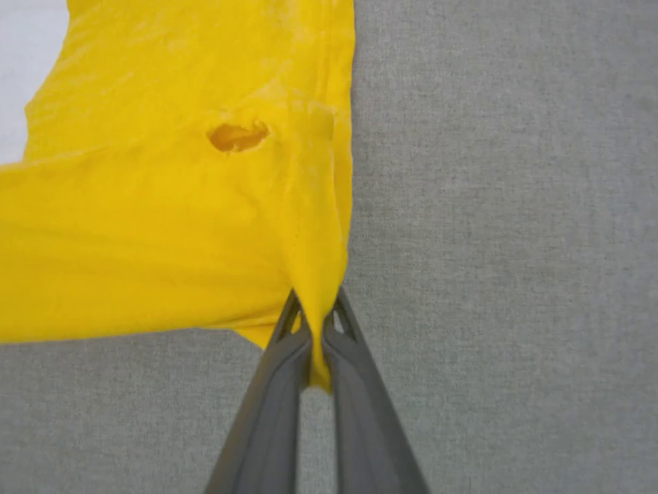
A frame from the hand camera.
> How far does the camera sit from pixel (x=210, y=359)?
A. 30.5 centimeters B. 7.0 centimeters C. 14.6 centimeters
C
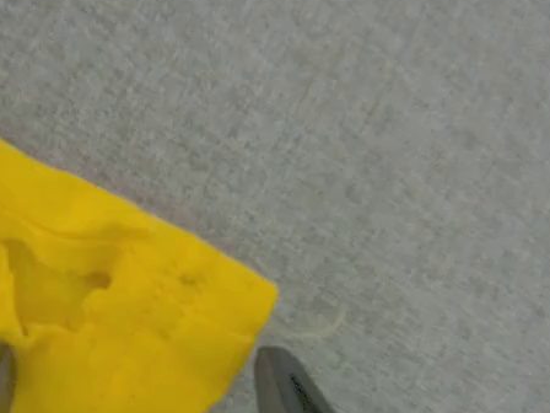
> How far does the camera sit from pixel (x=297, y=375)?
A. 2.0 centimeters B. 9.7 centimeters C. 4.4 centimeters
B
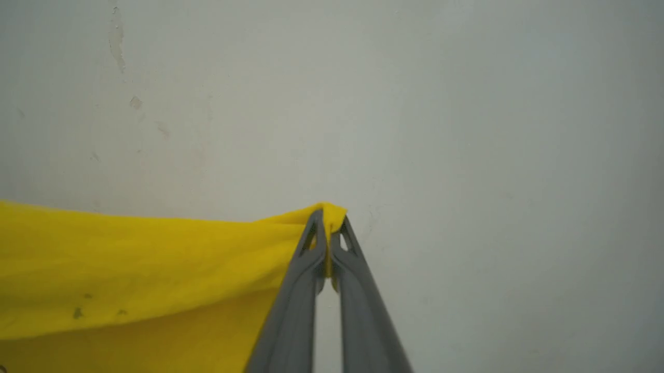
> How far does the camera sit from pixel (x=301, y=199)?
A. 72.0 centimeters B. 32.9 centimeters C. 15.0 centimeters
B
